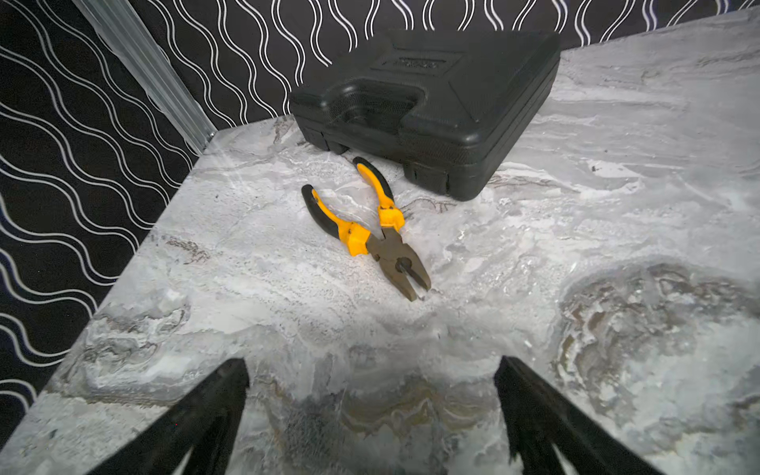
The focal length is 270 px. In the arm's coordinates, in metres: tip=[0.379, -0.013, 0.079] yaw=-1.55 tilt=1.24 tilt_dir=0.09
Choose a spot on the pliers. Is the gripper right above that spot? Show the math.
Pliers: pixel (390, 250)
Going straight down, the gripper lands at: (400, 416)
Offset right in the picture ≈ 0.002 m
Offset up in the picture ≈ 0.093 m
Picture right, in the arm's axes = (cos(yaw), sin(yaw)) = (cos(-1.55), sin(-1.55)) = (0.021, -1.000)
Picture up, in the arm's axes = (-sin(yaw), cos(yaw)) = (1.000, 0.021)
Move = offset right × picture right + offset up × picture up = 0.002 × (0.021, -1.000) + 0.093 × (1.000, 0.021) = (0.093, 0.000) m
Target = tip + move = (0.379, -0.013) + (0.093, 0.000) = (0.472, -0.013) m
Distance to move = √(0.093² + 0.000²) = 0.093 m
Lined up (within 0.02 m)? 0.093 ≥ 0.02, so no
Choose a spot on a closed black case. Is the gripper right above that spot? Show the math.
Closed black case: pixel (431, 106)
Going straight down, the gripper lands at: (400, 416)
Offset right in the picture ≈ 0.047 m
Offset up in the picture ≈ 0.186 m
Picture right, in the arm's axes = (cos(yaw), sin(yaw)) = (cos(-1.55), sin(-1.55)) = (0.021, -1.000)
Picture up, in the arm's axes = (-sin(yaw), cos(yaw)) = (1.000, 0.021)
Move = offset right × picture right + offset up × picture up = 0.047 × (0.021, -1.000) + 0.186 × (1.000, 0.021) = (0.187, -0.043) m
Target = tip + move = (0.379, -0.013) + (0.187, -0.043) = (0.566, -0.056) m
Distance to move = √(0.187² + (-0.043)²) = 0.192 m
Lined up (within 0.02 m)? 0.192 ≥ 0.02, so no
